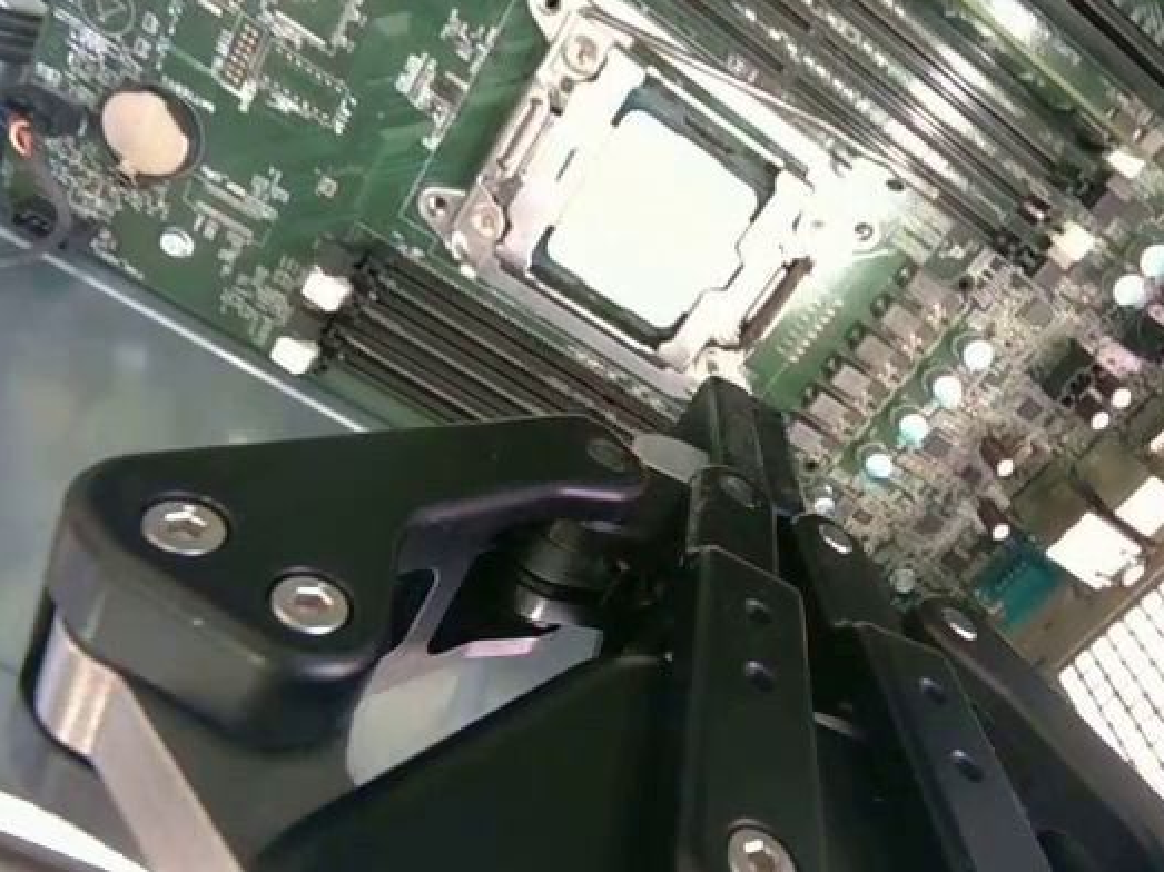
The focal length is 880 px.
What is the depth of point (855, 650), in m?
0.099
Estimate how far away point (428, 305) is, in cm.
24.1
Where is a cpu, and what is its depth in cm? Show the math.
Location: (639, 216)
Edges: (609, 299), (704, 151)
Size in the image = √((704 − 609)² + (299 − 151)²) = 176 px
Actual size ≈ 4.4 cm
Depth = focal length × actual size ÷ size in the image = 880 × 4.4 ÷ 176 = 22.0 cm
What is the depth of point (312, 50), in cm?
21.1
